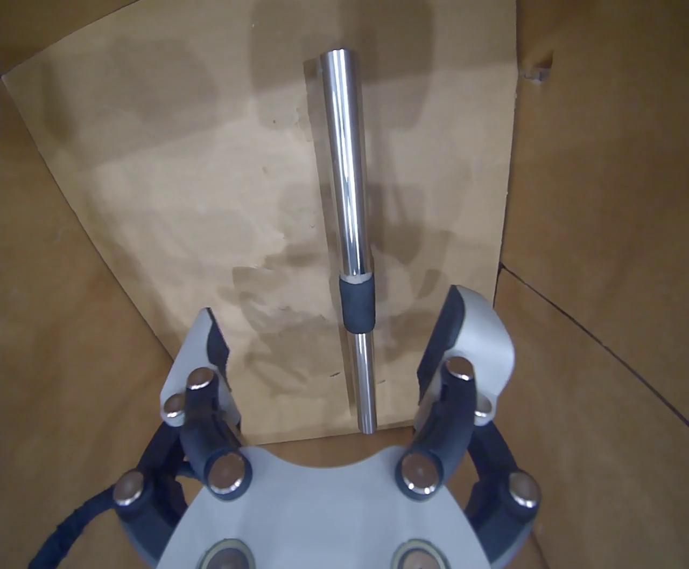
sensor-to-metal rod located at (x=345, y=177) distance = 10.8 cm
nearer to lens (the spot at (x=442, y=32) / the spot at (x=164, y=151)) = the spot at (x=442, y=32)
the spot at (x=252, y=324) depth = 16.4 cm
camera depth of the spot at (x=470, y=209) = 12.8 cm
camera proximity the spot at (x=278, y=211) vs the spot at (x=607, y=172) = the spot at (x=607, y=172)
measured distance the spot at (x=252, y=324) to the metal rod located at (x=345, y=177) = 10.6 cm
